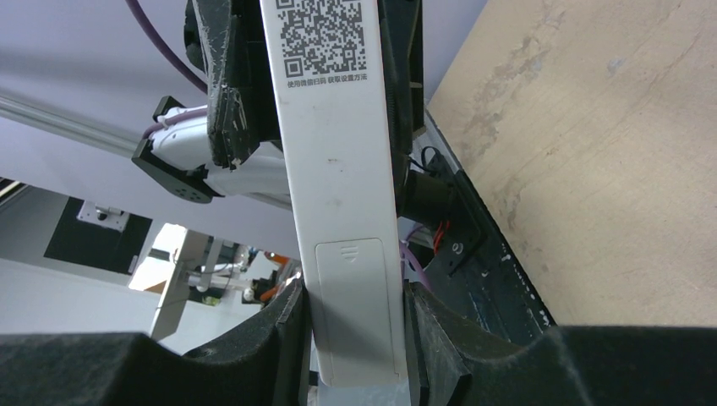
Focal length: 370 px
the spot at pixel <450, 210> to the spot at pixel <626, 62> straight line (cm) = 23.4
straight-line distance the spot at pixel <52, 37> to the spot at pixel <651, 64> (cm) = 78.7
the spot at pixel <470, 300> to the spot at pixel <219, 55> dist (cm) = 34.0
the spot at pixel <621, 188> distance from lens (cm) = 27.7
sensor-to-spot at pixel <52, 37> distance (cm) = 57.1
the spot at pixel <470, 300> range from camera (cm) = 39.0
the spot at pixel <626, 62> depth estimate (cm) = 30.7
